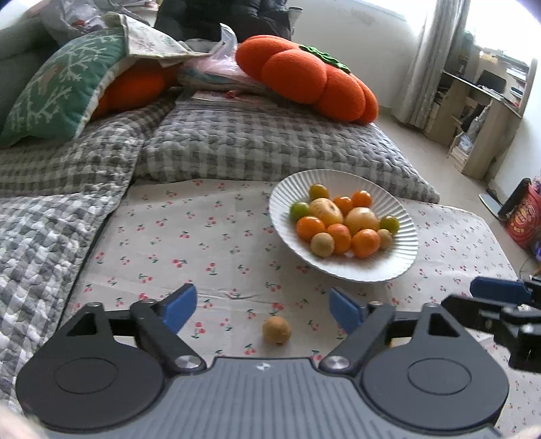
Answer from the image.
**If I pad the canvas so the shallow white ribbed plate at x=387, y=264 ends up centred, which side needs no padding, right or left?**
Left.

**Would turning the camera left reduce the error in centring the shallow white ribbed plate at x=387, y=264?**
No.

